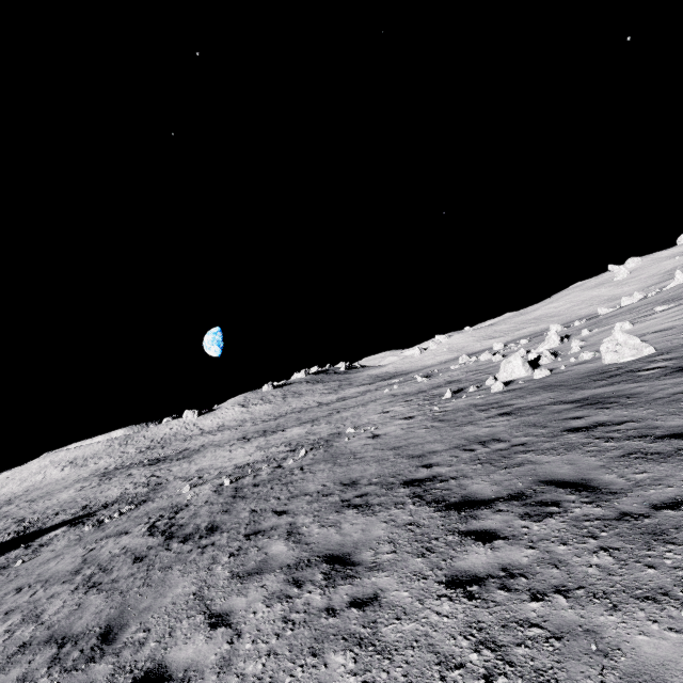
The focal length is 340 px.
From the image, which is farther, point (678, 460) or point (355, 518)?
point (355, 518)

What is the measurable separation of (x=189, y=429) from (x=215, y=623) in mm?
75269

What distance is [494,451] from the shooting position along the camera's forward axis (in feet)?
27.9

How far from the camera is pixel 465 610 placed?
373cm

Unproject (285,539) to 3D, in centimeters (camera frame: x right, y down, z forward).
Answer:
(-120, 424, 732)

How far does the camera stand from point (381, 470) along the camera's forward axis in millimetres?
10164

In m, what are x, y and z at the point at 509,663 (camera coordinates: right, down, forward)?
(1.47, 2.81, 2.98)

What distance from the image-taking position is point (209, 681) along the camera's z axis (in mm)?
3922

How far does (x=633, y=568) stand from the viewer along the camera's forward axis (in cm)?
357

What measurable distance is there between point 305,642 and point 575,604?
9.75ft

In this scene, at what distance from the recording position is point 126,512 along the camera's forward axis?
61.7 ft

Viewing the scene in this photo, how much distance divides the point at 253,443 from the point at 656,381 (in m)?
28.4

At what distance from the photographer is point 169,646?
4.87m

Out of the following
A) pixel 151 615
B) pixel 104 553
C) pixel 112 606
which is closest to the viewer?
pixel 151 615

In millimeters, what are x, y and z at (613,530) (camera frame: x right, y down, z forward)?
(3371, 2351, 4238)

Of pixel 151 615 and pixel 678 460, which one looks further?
pixel 151 615

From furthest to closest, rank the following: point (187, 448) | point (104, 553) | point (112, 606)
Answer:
1. point (187, 448)
2. point (104, 553)
3. point (112, 606)

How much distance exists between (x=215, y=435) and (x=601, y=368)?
177 feet

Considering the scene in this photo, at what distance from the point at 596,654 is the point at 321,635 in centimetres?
281

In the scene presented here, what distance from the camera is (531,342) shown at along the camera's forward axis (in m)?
39.0

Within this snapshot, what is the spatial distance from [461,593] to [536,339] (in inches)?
1663

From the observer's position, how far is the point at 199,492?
16641 millimetres

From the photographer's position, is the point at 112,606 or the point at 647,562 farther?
the point at 112,606
